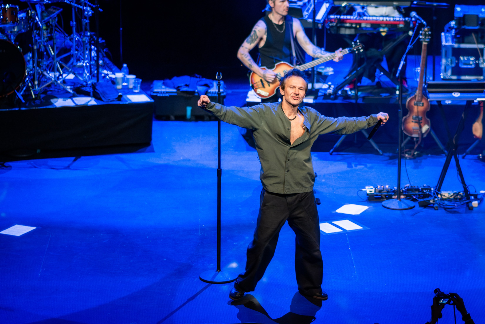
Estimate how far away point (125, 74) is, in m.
14.275
